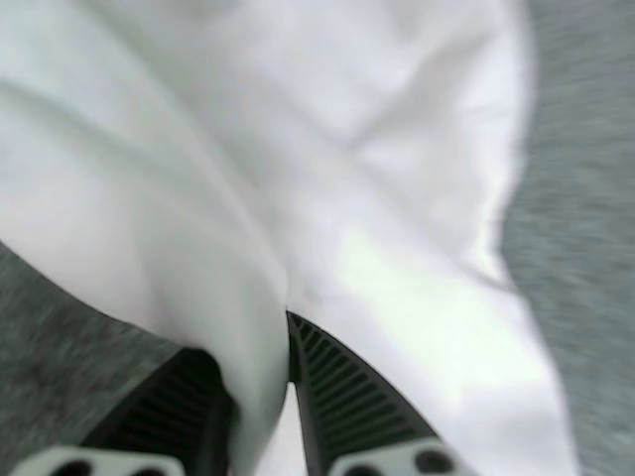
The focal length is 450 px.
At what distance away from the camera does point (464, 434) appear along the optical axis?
6.57 inches

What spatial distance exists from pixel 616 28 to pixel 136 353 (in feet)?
0.91

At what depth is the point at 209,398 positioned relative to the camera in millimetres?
95

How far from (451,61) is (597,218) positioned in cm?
9.8

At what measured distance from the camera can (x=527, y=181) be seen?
0.670 feet

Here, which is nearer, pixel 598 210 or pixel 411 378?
pixel 411 378

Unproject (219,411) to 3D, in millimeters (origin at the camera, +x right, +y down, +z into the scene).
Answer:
(-19, 37, 94)

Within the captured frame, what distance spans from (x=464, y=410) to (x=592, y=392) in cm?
6.9

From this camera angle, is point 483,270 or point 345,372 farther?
point 483,270

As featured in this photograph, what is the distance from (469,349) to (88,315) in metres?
0.15

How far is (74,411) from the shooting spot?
0.571ft

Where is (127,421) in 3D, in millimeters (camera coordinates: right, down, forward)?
(-33, 34, 82)

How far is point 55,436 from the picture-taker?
171 millimetres

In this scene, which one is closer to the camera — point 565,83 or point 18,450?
point 18,450

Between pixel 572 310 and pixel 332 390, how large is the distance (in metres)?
0.15

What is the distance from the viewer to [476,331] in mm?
175

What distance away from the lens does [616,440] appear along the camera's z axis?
192mm

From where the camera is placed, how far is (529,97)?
0.21 m

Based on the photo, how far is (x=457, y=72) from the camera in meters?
0.19

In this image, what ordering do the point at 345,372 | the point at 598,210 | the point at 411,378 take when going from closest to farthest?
the point at 345,372 < the point at 411,378 < the point at 598,210

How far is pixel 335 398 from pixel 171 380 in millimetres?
35

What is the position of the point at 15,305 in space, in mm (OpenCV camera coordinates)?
(-117, 29, 179)

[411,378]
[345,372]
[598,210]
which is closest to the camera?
[345,372]
